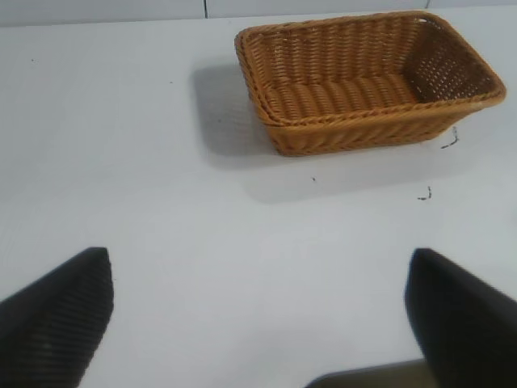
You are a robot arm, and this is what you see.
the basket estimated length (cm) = 25.8
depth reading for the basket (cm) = 54.0
